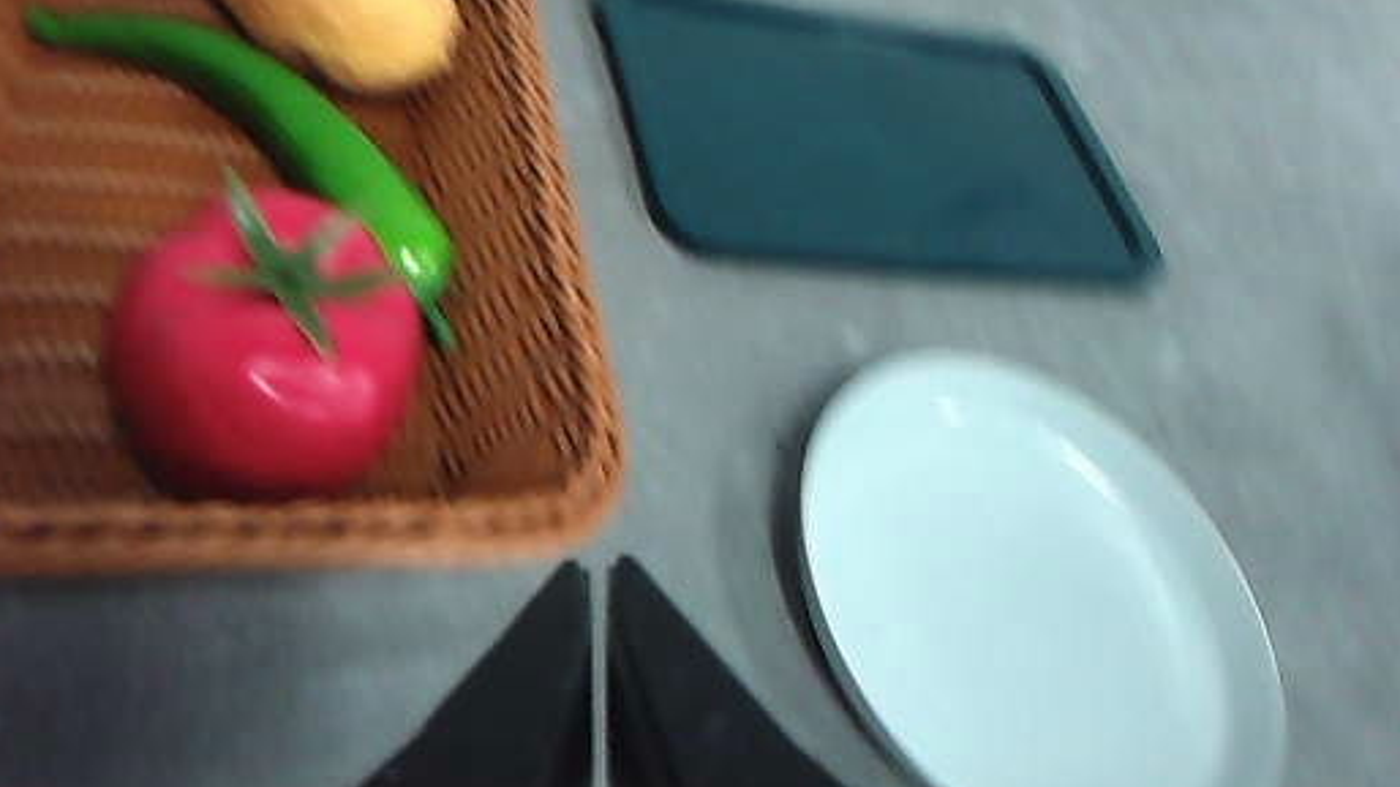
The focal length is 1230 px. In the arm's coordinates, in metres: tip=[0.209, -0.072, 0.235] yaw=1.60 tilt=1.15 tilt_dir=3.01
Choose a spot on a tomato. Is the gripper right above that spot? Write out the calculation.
Tomato: at (260, 347)
Where the gripper would land: below the picture
Error right in the picture ≈ -0.040 m
Error up in the picture ≈ 0.127 m
Picture right, in the arm's axes = (cos(yaw), sin(yaw)) = (cos(1.60), sin(1.60)) = (-0.029, 1.000)
Picture up, in the arm's axes = (-sin(yaw), cos(yaw)) = (-1.000, -0.029)
Move = error right × picture right + error up × picture up = -0.040 × (-0.029, 1.000) + 0.127 × (-1.000, -0.029) = (-0.126, -0.044) m
Target = tip + move = (0.209, -0.072) + (-0.126, -0.044) = (0.083, -0.116) m
Length of the move = √((-0.126)² + (-0.044)²) = 0.133 m
Lined up (within 0.02 m)? 0.133 ≥ 0.02, so no
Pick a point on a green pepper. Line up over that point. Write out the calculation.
Green pepper: at (257, 126)
Where the gripper would land: below the picture
Error right in the picture ≈ -0.058 m
Error up in the picture ≈ 0.250 m
Picture right, in the arm's axes = (cos(yaw), sin(yaw)) = (cos(1.60), sin(1.60)) = (-0.029, 1.000)
Picture up, in the arm's axes = (-sin(yaw), cos(yaw)) = (-1.000, -0.029)
Move = error right × picture right + error up × picture up = -0.058 × (-0.029, 1.000) + 0.250 × (-1.000, -0.029) = (-0.248, -0.065) m
Target = tip + move = (0.209, -0.072) + (-0.248, -0.065) = (-0.039, -0.137) m
Length of the move = √((-0.248)² + (-0.065)²) = 0.256 m
Lined up to begin with (within 0.02 m)? 0.256 ≥ 0.02, so no
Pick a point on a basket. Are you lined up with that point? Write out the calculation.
Basket: at (529, 510)
Where the gripper would land: below the picture
Error right in the picture ≈ 0.032 m
Error up in the picture ≈ 0.111 m
Picture right, in the arm's axes = (cos(yaw), sin(yaw)) = (cos(1.60), sin(1.60)) = (-0.029, 1.000)
Picture up, in the arm's axes = (-sin(yaw), cos(yaw)) = (-1.000, -0.029)
Move = error right × picture right + error up × picture up = 0.032 × (-0.029, 1.000) + 0.111 × (-1.000, -0.029) = (-0.112, 0.029) m
Target = tip + move = (0.209, -0.072) + (-0.112, 0.029) = (0.097, -0.043) m
Length of the move = √((-0.112)² + 0.029²) = 0.116 m
Lined up (within 0.02 m)? 0.116 ≥ 0.02, so no
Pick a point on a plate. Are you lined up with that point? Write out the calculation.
Plate: at (1036, 608)
Where the gripper would land: below the picture
Error right in the picture ≈ 0.235 m
Error up in the picture ≈ 0.158 m
Picture right, in the arm's axes = (cos(yaw), sin(yaw)) = (cos(1.60), sin(1.60)) = (-0.029, 1.000)
Picture up, in the arm's axes = (-sin(yaw), cos(yaw)) = (-1.000, -0.029)
Move = error right × picture right + error up × picture up = 0.235 × (-0.029, 1.000) + 0.158 × (-1.000, -0.029) = (-0.165, 0.230) m
Target = tip + move = (0.209, -0.072) + (-0.165, 0.230) = (0.044, 0.158) m
Length of the move = √((-0.165)² + 0.230²) = 0.283 m
Lined up (within 0.02 m)? 0.283 ≥ 0.02, so no
